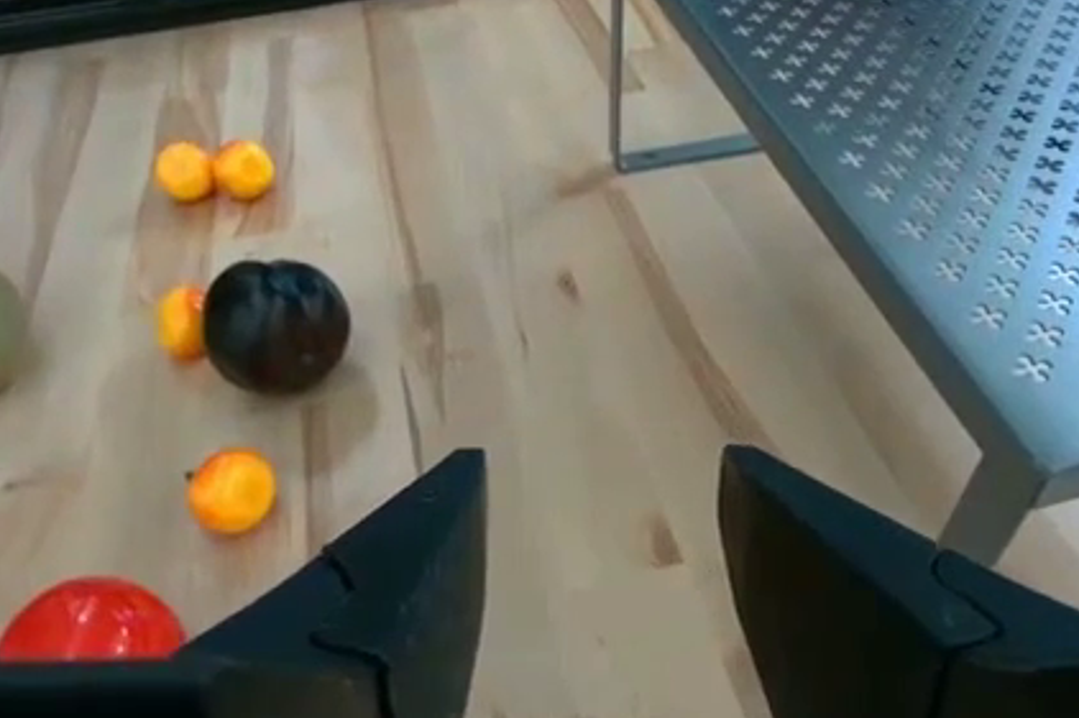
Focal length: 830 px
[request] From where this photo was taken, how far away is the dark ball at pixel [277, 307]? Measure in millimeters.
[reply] 329 mm
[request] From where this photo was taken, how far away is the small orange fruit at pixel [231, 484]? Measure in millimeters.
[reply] 303 mm
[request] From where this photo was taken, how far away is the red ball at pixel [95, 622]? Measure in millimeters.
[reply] 247 mm
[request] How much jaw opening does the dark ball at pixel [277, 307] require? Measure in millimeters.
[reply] 57 mm
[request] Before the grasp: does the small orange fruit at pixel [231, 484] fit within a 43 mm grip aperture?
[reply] yep
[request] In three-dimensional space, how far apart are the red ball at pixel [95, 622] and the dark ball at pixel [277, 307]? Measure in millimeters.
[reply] 132 mm
